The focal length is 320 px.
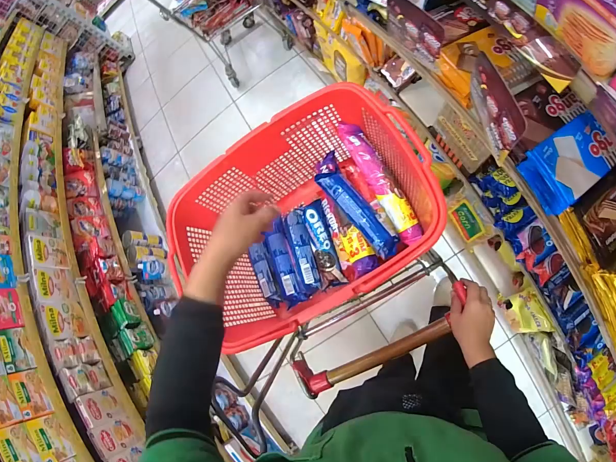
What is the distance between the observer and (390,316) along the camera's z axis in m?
1.05

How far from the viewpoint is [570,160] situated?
286 millimetres

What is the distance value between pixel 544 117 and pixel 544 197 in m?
0.12

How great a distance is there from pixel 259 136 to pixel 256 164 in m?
0.06

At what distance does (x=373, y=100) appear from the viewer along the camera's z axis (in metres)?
0.41

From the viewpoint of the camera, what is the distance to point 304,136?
51.4cm

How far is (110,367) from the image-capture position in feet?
2.38

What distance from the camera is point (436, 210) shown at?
13.84 inches

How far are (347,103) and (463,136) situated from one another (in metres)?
0.27

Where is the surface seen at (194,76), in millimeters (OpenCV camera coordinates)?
(-624, -821, 1464)

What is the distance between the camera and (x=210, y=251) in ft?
1.07

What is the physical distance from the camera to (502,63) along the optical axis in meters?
0.38

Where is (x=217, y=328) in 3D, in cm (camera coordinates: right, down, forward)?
(-10.1, 10.4, 32.5)

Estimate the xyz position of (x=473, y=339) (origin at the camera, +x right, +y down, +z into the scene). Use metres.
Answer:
(0.231, 0.152, 0.383)

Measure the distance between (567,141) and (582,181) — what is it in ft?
0.18

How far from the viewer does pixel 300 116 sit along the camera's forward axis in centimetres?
47.1
